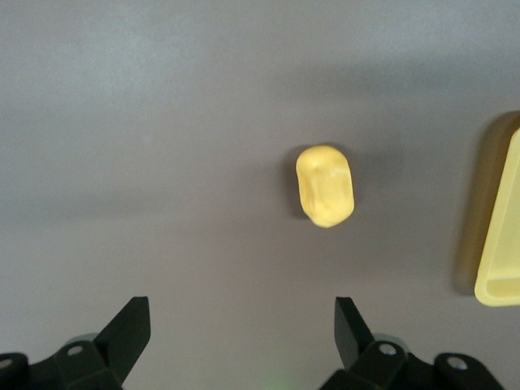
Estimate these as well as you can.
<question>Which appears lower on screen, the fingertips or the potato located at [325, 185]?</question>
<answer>the fingertips</answer>
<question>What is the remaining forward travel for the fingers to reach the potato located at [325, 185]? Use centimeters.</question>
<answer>15.0 cm</answer>
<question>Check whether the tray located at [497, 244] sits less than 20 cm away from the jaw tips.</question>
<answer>no</answer>
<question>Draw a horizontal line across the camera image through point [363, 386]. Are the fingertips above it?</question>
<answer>yes</answer>
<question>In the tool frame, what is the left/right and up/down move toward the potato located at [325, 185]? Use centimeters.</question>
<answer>7.2 cm right / 6.2 cm up</answer>
